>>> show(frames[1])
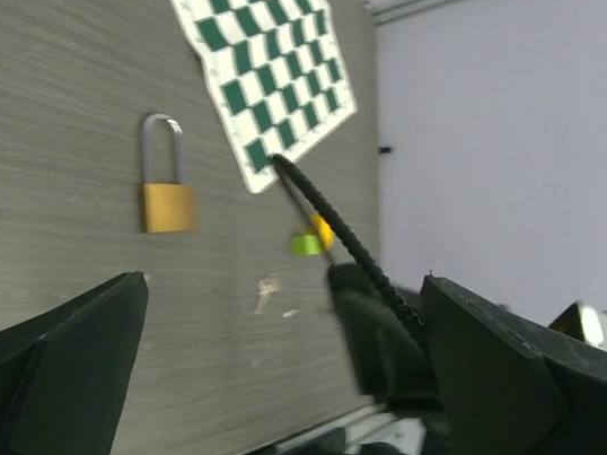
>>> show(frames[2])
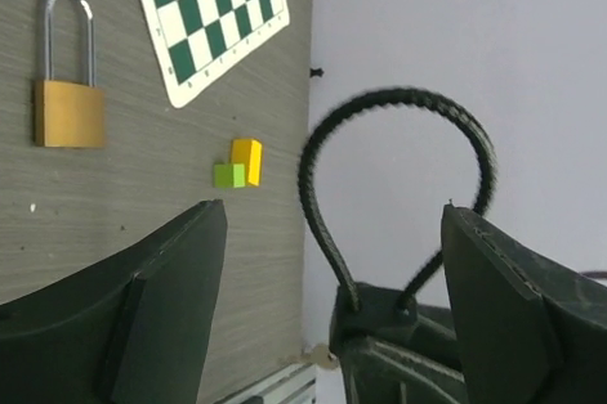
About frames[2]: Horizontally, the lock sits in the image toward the left.
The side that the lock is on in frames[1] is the left.
